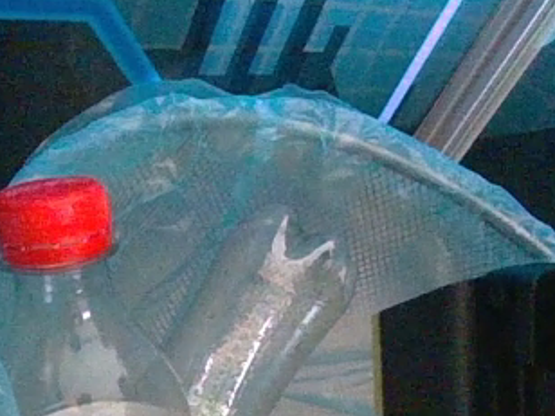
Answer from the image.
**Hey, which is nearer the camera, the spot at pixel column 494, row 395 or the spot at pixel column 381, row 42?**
the spot at pixel column 494, row 395

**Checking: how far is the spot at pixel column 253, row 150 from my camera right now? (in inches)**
11.7in

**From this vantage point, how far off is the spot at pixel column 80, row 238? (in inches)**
7.2in

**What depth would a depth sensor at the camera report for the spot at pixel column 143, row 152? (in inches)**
10.4in

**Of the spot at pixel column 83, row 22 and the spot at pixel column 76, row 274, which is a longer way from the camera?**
the spot at pixel column 83, row 22

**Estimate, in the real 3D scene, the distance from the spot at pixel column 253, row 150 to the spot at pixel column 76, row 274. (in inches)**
5.0in

